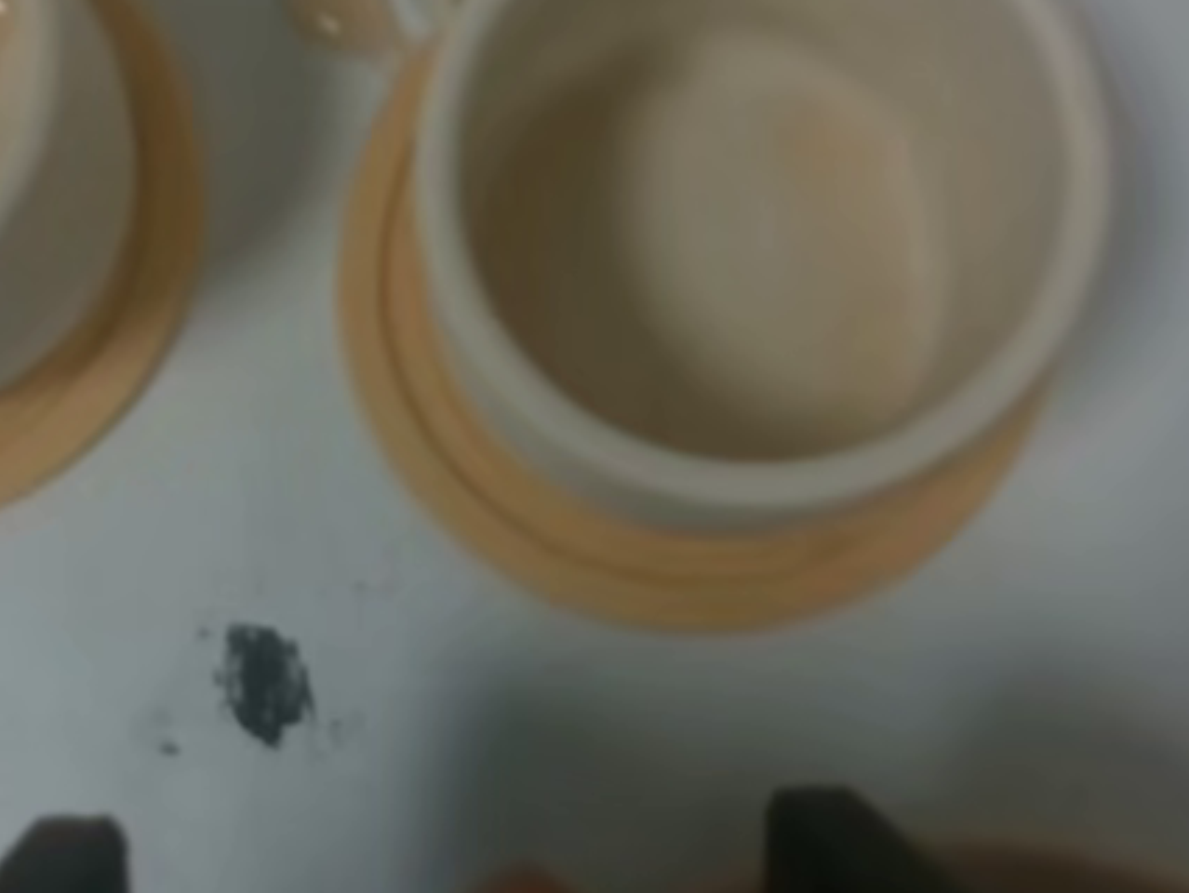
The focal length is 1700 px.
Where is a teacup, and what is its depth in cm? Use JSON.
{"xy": [766, 185], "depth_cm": 17.0}
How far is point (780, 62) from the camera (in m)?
0.168
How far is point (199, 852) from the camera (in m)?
0.171
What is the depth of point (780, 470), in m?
0.134
